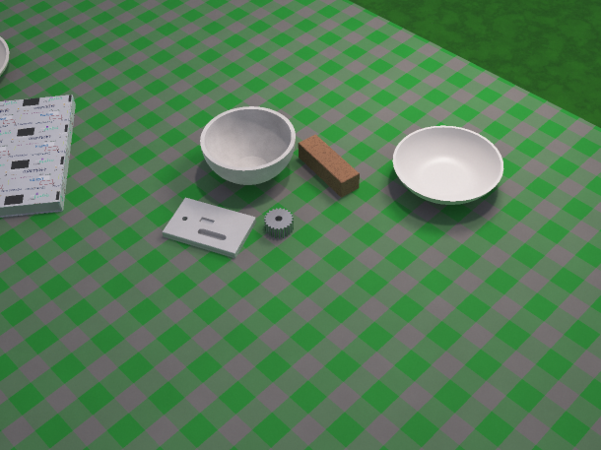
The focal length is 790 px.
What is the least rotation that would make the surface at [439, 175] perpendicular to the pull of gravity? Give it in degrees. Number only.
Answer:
0
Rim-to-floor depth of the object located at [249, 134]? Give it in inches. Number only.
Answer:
2.0
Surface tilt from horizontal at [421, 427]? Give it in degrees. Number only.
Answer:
0
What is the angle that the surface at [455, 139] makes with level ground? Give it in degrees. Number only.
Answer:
54
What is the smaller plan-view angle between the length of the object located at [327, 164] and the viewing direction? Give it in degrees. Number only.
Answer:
34
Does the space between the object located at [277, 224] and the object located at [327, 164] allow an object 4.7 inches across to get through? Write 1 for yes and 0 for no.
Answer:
0
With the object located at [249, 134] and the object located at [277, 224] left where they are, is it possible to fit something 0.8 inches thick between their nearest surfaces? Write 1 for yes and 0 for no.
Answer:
1
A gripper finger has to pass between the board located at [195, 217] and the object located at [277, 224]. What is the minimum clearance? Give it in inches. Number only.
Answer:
0.5
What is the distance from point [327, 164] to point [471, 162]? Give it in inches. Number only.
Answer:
7.0
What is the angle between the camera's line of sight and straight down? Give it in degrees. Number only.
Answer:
42
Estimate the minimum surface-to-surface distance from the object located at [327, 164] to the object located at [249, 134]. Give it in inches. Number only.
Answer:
0.4
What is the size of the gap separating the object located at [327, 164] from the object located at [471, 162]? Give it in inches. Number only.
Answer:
1.6
